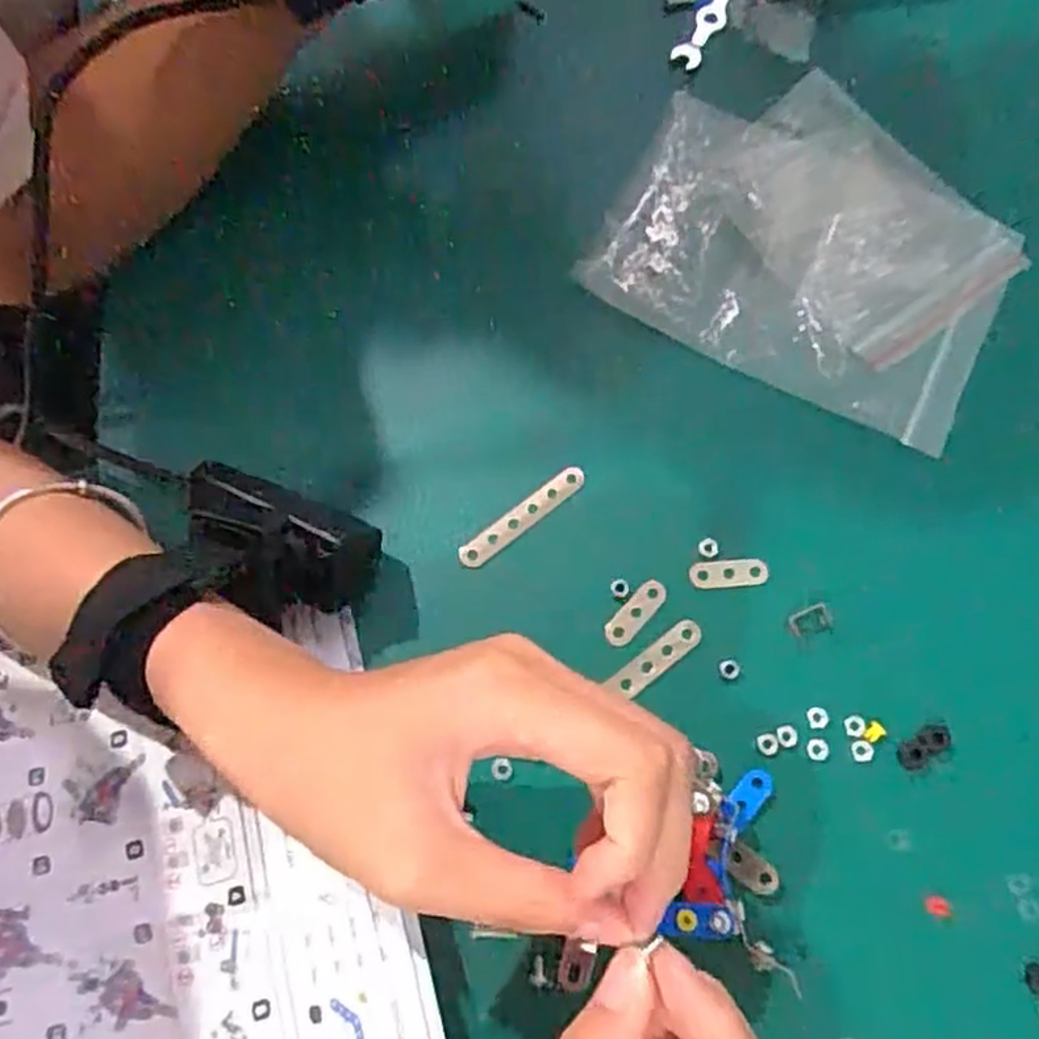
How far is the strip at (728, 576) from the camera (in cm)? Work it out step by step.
Endpoints: (689, 576), (769, 572)
True span: about 3.1 cm
Span in pixels = sqrt((769 - 689)^2 + (576 - 572)^2) = 80 px
Focal length: about 850 px
Distance = focal length * true span / span in pixels = 850 * 3.1 / 80 = 32.9 cm
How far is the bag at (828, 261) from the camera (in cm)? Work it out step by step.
Endpoints: (644, 153), (987, 335)
True span: about 16.5 cm
Span in pixels = sqrt((987 - 644)^2 + (335 - 153)^2) = 388 px
Distance = focal length * true span / span in pixels = 850 * 16.5 / 388 = 36.1 cm
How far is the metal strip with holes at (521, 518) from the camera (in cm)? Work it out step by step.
Endpoints: (461, 563), (584, 472)
True span: about 6.0 cm
Span in pixels = sqrt((584 - 461)^2 + (563 - 472)^2) = 153 px
Distance = focal length * true span / span in pixels = 850 * 6.0 / 153 = 33.3 cm
